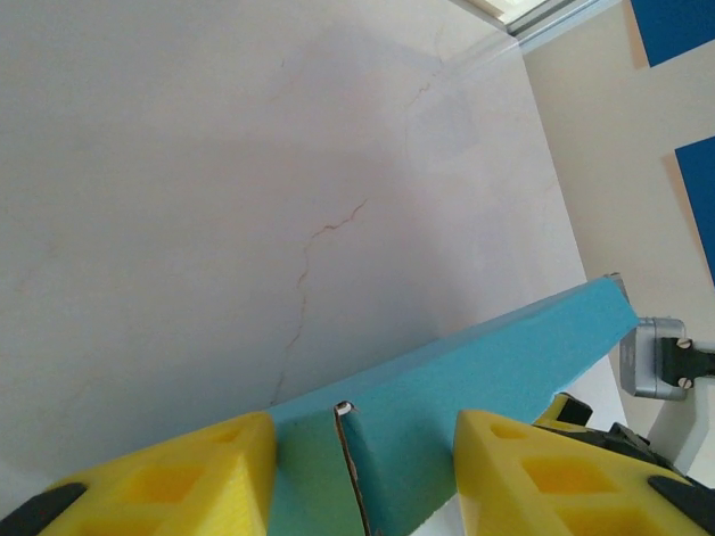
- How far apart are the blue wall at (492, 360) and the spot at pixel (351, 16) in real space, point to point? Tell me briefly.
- ~12.2 inches
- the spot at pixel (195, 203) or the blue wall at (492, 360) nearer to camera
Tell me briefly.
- The blue wall at (492, 360) sits closer.
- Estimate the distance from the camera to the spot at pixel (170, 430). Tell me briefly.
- Depth: 7.2 inches.
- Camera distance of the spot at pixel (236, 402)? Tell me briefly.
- Looks like 8.1 inches.
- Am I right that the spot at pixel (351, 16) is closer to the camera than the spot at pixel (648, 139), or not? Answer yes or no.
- Yes.
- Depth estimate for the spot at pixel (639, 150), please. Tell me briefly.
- Around 23.5 inches.
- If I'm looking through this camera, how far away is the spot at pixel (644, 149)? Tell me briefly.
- Close to 23.3 inches.
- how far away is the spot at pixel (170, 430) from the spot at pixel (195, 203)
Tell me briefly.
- Roughly 4.0 inches.
